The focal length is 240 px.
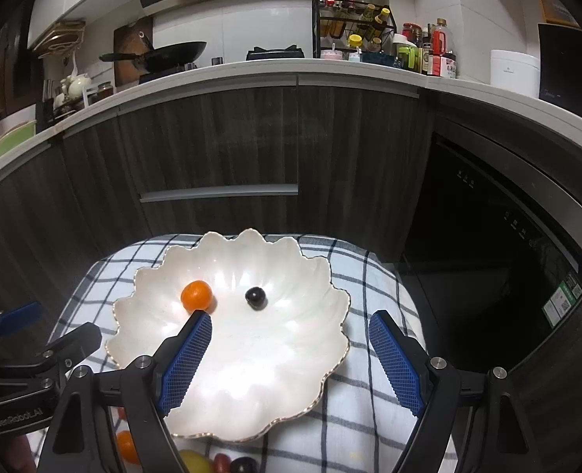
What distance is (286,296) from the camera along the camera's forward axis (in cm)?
31.7

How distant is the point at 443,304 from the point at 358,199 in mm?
424

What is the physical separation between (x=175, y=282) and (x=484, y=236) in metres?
0.587

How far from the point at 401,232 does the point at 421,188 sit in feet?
0.669

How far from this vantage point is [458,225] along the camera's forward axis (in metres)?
0.494

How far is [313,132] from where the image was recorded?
637 millimetres

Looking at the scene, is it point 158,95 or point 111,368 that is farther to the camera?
point 158,95

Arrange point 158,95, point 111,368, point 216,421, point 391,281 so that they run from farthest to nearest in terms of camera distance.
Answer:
1. point 158,95
2. point 391,281
3. point 111,368
4. point 216,421

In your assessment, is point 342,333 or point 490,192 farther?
point 490,192

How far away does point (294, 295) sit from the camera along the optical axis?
310mm

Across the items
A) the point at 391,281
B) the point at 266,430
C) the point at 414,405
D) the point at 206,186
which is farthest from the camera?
the point at 206,186

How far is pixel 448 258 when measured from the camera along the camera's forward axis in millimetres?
546

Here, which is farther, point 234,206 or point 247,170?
point 234,206

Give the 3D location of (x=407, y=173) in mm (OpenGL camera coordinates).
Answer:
(376, 204, -699)

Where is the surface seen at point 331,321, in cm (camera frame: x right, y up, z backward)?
(4.4, -9.2, -24.9)

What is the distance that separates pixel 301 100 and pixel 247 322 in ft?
1.849

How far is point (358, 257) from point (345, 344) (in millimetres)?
208

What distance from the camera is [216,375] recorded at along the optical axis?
0.765 ft

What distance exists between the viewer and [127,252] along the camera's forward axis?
411 millimetres

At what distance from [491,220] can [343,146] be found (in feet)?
1.473

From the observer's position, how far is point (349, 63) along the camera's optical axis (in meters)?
0.489

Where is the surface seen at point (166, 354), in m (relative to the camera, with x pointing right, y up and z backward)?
(-0.047, -0.044, -0.074)

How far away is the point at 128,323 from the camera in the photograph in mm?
237
